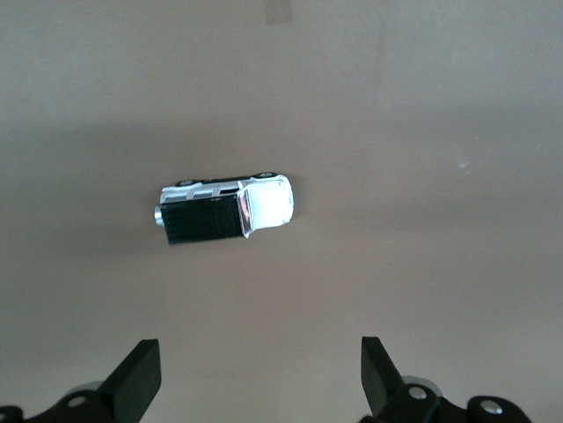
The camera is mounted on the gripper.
- please estimate depth for the surface at (350,34)
Report lengths in millimeters. Answer in a sentence.
- In this image, the depth of the surface at (350,34) is roughly 303 mm.
- Tell me how far into the scene the surface at (176,305) sits, measured from the camera. Report lengths in millimeters. Answer in a sentence.
- The distance between the lens and the surface at (176,305) is 395 mm.
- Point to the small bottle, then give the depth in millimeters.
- The camera can't see the small bottle from here.
